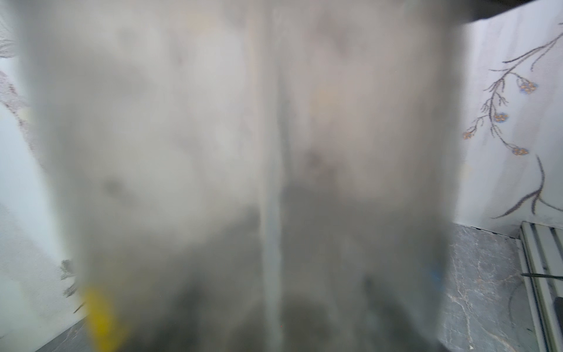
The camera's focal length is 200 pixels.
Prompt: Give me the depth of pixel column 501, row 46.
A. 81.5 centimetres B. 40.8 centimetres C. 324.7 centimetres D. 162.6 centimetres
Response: B

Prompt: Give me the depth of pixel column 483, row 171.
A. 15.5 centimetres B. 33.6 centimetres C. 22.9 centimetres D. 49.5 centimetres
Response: D

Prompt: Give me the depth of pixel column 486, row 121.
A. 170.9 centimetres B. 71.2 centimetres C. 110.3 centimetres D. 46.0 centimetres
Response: D

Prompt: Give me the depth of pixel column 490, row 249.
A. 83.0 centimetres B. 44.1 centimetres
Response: B

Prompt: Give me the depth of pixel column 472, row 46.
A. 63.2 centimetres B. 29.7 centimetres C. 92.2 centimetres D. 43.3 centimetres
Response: D

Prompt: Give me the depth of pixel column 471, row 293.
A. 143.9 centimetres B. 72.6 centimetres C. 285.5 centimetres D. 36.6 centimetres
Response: D

